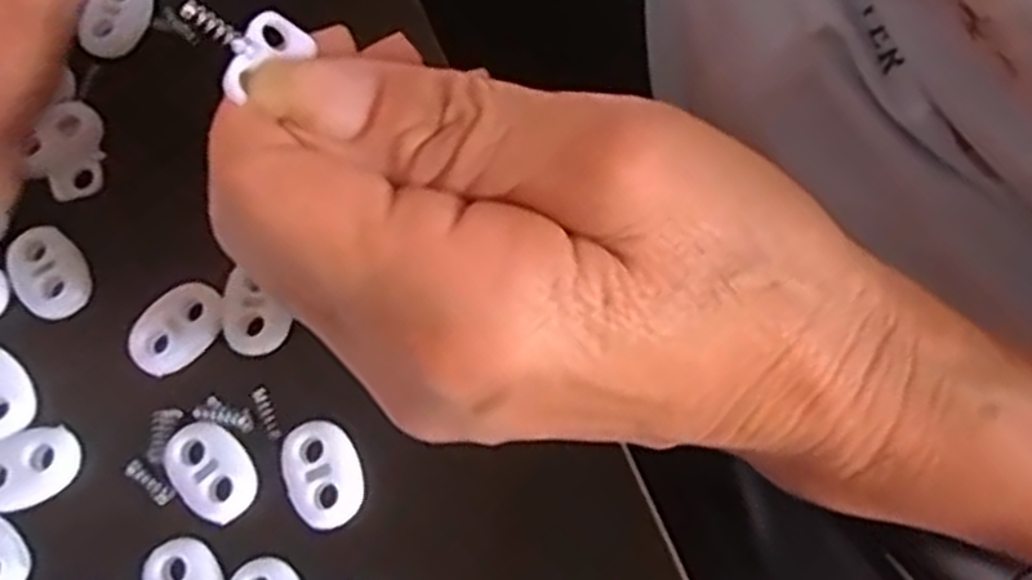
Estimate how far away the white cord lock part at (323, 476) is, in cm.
21.0
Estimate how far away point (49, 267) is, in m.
0.224
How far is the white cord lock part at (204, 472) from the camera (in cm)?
21.0
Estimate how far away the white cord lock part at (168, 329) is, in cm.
22.2
